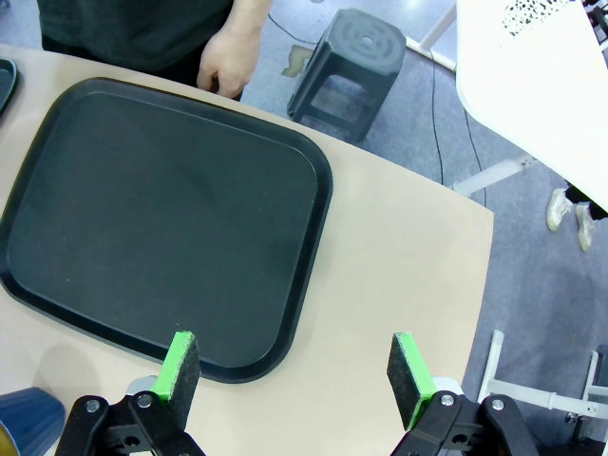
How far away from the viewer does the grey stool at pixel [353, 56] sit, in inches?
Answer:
around 38.0 in
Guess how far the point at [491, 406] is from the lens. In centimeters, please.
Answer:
around 8.1 cm
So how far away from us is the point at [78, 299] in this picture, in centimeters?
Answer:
around 29.1 cm
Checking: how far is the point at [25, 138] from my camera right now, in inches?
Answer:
around 11.9 in
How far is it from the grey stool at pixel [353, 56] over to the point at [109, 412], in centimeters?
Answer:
around 109.5 cm
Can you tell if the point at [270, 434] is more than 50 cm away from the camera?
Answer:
no
